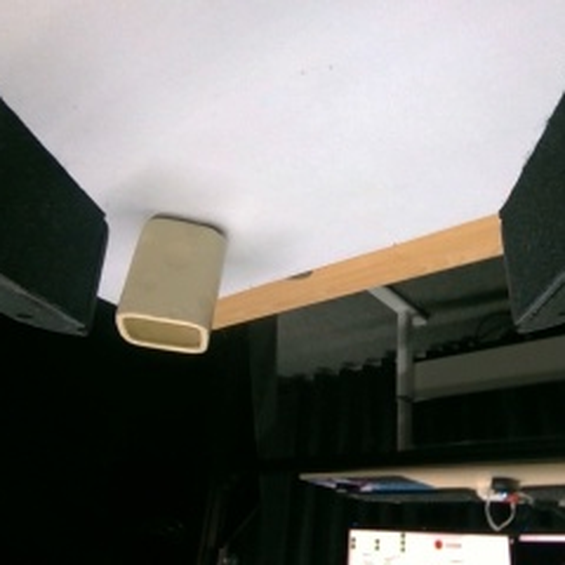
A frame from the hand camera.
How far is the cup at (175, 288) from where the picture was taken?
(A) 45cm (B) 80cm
A
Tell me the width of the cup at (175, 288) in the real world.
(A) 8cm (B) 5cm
A
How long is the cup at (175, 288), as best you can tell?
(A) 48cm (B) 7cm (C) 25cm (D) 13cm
D
